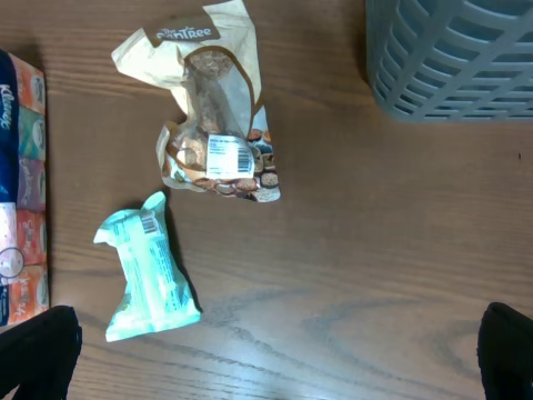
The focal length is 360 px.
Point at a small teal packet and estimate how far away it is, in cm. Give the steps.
Location: (157, 309)
Endpoints: (118, 211), (154, 331)
Apparent size = sqrt((154 - 118)**2 + (331 - 211)**2) = 125 px
Real size ~ 11.8 cm
Depth = focal length * real size / apparent size = 360 * 11.8 / 125 = 34.0 cm
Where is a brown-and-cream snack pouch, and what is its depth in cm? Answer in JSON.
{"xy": [189, 55], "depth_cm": 33.5}
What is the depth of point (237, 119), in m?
0.361
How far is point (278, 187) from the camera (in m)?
0.358
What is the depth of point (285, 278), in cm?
35.1
